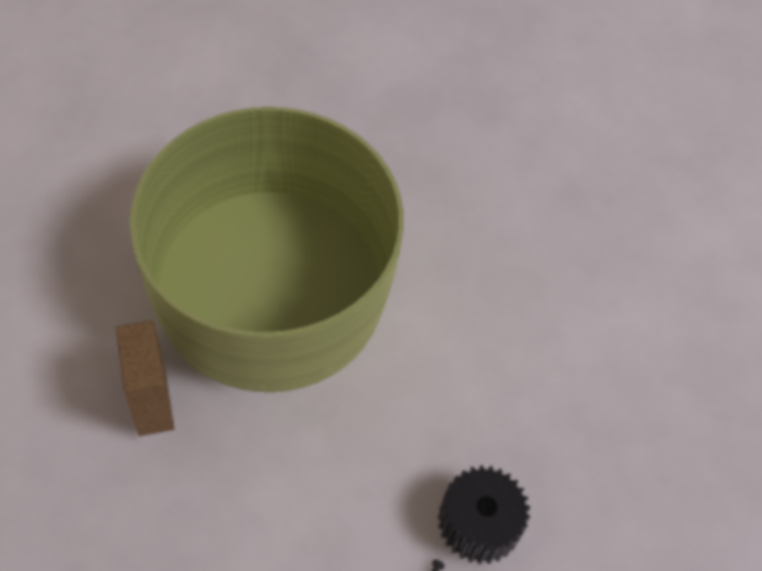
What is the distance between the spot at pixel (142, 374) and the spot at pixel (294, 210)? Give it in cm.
approx. 13.5 centimeters
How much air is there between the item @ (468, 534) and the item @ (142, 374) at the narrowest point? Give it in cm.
approx. 12.0 centimeters
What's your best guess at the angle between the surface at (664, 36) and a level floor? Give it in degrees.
approx. 0°
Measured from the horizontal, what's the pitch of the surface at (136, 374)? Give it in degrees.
approx. 0°
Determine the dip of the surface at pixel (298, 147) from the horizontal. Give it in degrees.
approx. 87°
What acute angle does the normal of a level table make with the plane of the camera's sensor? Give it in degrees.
approx. 60°
